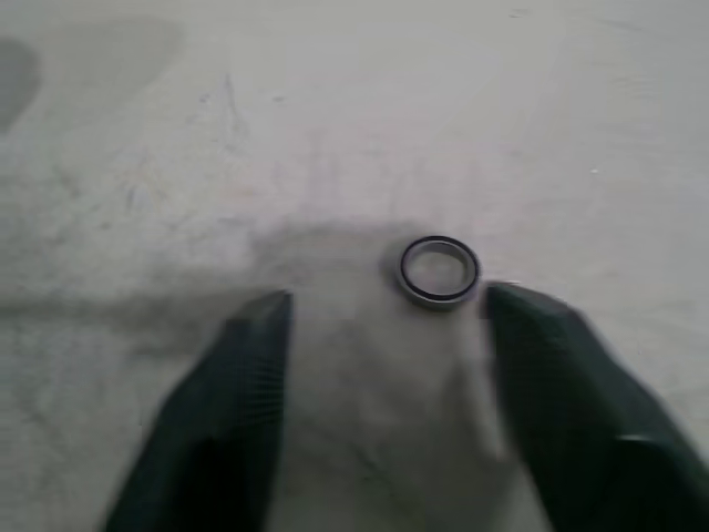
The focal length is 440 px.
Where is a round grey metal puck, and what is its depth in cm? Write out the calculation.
Pixel: (437, 266)
Endpoints: (399, 260), (475, 285)
Size in pixels = √((475 - 399)² + (285 - 260)²) = 80 px
Real size ≈ 2.0 cm
Depth = focal length · real size / size in pixels = 440 · 2.0 / 80 = 11.0 cm
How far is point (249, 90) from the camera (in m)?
0.169
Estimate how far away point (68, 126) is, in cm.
15.9
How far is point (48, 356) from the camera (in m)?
0.104
